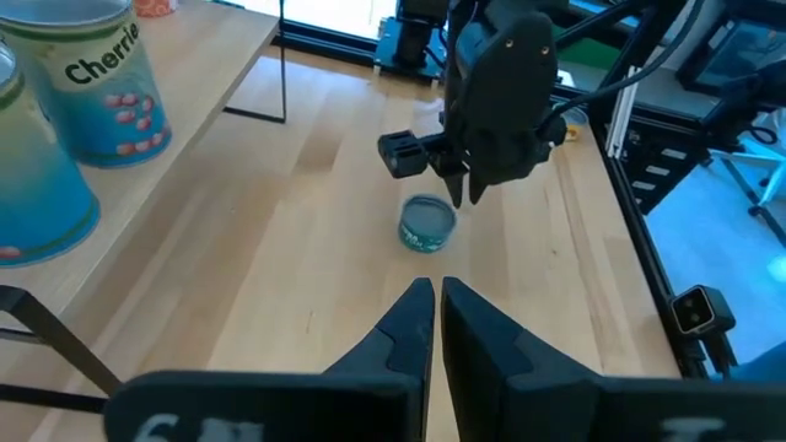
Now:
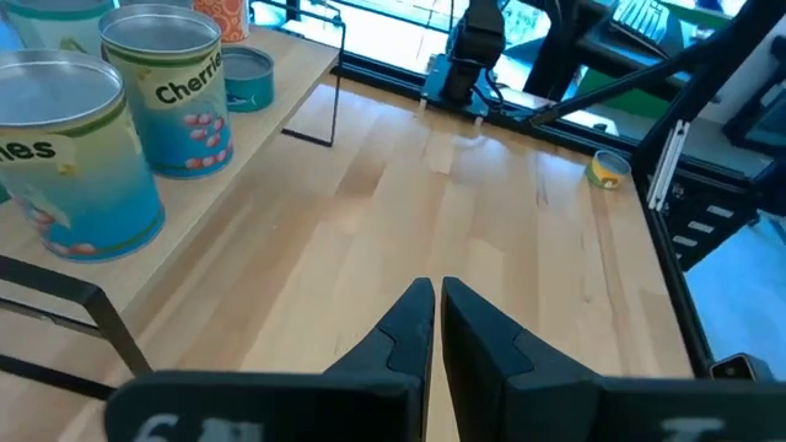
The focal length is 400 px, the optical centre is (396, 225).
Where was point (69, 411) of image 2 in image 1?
[30, 424]
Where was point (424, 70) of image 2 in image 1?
[375, 35]
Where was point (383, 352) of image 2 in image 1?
on the gripper
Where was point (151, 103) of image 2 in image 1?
[62, 84]
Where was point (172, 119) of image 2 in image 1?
[90, 101]
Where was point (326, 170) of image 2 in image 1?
[280, 147]
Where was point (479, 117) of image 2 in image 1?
[435, 79]
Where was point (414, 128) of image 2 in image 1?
[369, 96]
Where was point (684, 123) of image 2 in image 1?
[636, 69]
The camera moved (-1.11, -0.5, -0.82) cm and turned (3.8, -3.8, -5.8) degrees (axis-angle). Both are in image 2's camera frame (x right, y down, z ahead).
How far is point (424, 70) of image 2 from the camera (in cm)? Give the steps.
Match in image 1: (375, 35)
Lens distortion: small
Corrected for the turn = (375, 35) rotated by (-3.8, 3.8, 5.8) degrees = (419, 67)
Shift in x = 419 − 424 = -5 px, too small to triangulate
Depth ≈ 79.3 cm
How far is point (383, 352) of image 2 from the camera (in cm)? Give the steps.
Match in image 1: it moves with the camera, so can't triangulate
Depth ≈ 6.4 cm
